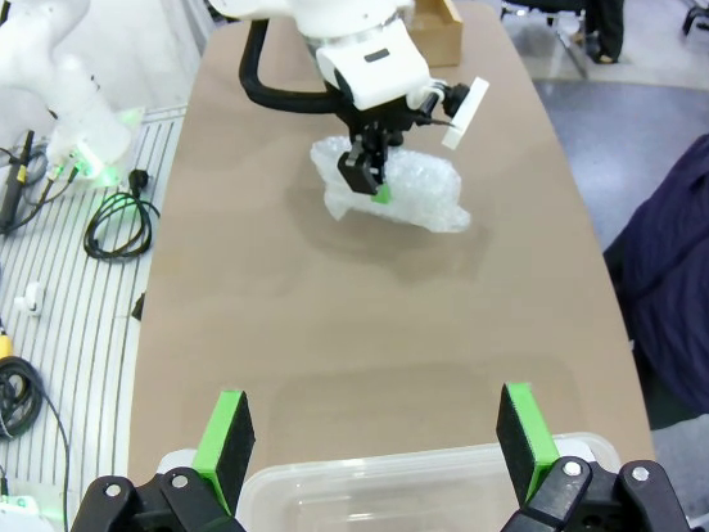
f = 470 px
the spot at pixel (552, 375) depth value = 47.8 centimetres
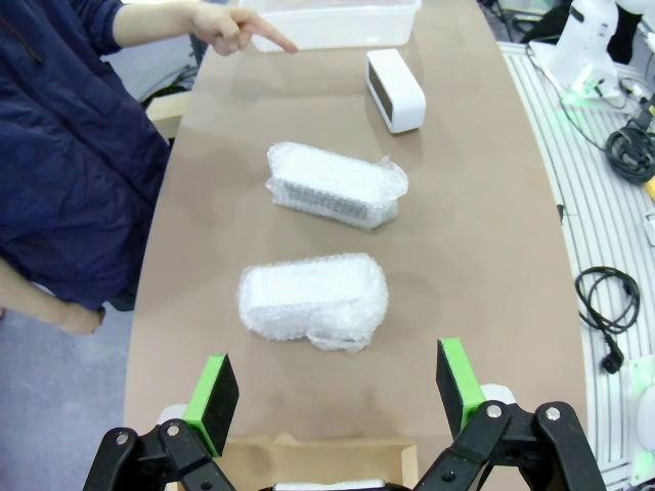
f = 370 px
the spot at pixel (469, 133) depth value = 53.2 centimetres
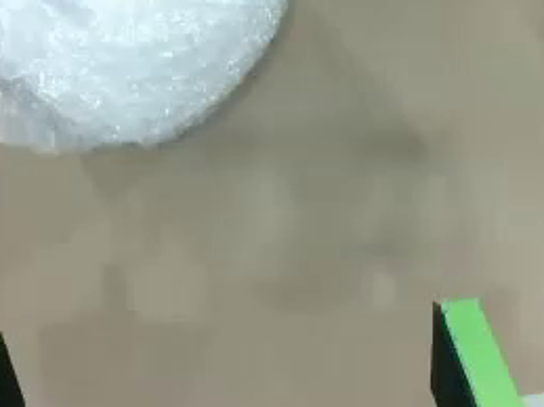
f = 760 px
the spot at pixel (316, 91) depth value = 24.9 centimetres
